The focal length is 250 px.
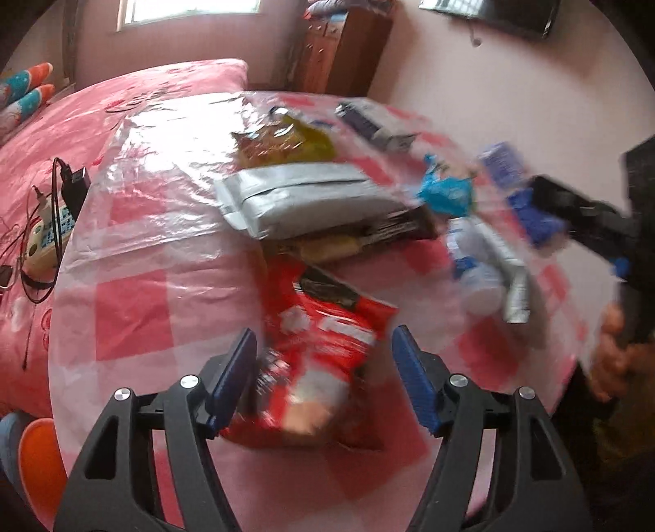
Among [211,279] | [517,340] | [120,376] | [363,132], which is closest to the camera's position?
[120,376]

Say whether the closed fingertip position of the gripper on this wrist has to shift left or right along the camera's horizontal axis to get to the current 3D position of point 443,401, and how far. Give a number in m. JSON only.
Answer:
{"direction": "right", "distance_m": 0.039}

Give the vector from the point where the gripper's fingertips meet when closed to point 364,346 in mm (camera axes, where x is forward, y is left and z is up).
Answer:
(-21, -19, -1)

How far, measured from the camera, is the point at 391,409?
4.83 inches

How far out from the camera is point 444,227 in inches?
9.25

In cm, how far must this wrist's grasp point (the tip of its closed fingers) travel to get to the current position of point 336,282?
2.8

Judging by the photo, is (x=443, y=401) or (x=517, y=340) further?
(x=517, y=340)

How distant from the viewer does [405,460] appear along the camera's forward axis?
0.343ft

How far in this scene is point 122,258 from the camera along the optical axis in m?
0.136

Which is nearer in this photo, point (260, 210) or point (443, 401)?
point (443, 401)

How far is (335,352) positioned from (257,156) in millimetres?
187

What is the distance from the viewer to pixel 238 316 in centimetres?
13.6

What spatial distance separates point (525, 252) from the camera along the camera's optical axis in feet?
0.858

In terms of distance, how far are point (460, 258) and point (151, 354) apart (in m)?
0.217

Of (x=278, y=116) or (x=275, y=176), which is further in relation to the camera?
(x=278, y=116)

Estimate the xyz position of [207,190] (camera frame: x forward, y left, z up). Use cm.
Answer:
(19.2, 10.0, 6.6)

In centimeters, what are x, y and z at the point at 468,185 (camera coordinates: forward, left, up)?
(24.1, -16.5, 9.4)

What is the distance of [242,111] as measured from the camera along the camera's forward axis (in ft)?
0.997

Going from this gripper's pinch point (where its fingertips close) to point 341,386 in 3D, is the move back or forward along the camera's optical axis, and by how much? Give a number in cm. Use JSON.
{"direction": "back", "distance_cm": 3.7}

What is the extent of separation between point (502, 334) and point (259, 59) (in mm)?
2738

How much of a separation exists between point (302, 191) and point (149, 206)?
0.431 feet

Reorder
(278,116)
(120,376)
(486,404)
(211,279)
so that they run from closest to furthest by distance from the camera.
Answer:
(486,404)
(120,376)
(211,279)
(278,116)

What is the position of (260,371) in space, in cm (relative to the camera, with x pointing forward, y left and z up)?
(10.4, 2.8, -4.7)

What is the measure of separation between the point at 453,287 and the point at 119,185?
320mm

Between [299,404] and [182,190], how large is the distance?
0.631ft

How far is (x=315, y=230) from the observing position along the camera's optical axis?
0.516ft

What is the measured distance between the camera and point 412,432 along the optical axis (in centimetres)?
11.6
